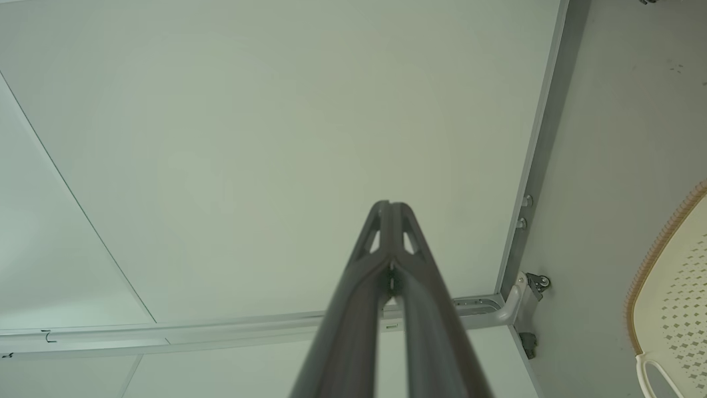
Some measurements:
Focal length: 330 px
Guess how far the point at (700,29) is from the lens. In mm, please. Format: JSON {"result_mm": 402}
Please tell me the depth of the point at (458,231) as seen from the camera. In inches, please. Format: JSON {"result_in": 37.3}
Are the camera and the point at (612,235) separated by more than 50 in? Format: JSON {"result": false}
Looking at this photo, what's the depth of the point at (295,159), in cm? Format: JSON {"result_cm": 81.7}
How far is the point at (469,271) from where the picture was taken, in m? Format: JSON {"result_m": 1.046}
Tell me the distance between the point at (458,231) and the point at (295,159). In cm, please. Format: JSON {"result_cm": 50.7}
